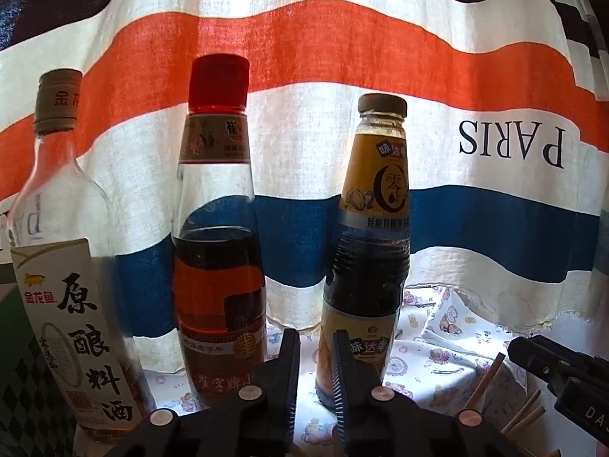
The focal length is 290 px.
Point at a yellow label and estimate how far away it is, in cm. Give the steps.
Position in the image: (373, 184)
Endpoints: (345, 180), (408, 188)
Size in the image = √((408 - 345)² + (188 - 180)²) = 64 px
Actual size ≈ 4.0 cm
Distance = focal length × actual size / size in the image = 290 × 4.0 / 64 = 18.1 cm
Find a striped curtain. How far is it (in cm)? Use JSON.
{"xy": [314, 67], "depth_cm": 15.2}
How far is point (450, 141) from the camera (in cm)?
23.2
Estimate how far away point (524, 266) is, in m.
0.195
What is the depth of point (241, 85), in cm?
13.6
